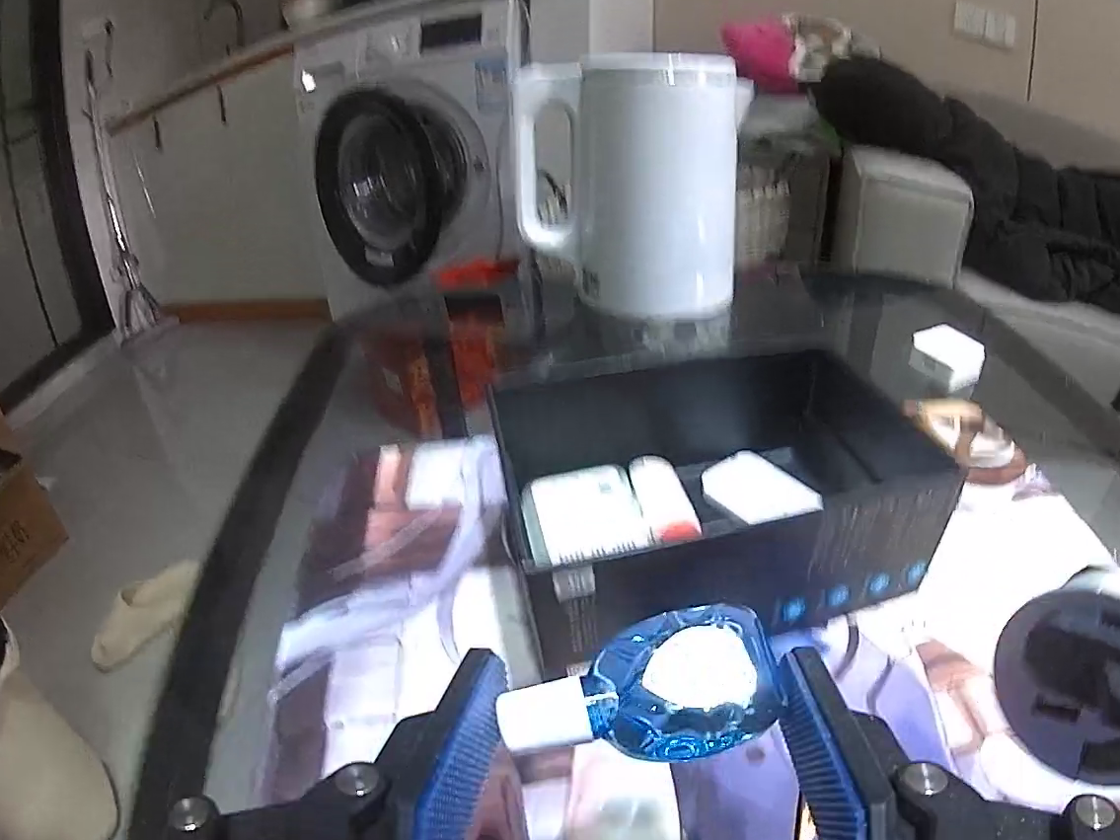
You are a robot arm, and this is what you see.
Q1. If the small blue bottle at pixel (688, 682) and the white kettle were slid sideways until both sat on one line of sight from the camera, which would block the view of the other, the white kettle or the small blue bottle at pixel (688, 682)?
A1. The small blue bottle

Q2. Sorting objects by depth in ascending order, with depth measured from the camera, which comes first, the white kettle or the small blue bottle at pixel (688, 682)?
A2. The small blue bottle

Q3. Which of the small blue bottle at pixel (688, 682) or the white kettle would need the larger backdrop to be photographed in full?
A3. The white kettle

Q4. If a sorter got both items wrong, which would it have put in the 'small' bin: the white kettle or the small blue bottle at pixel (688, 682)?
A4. The white kettle

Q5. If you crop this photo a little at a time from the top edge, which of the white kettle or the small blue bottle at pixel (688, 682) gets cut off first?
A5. The white kettle

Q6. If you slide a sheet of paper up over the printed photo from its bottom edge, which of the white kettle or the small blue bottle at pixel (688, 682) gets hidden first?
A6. The small blue bottle

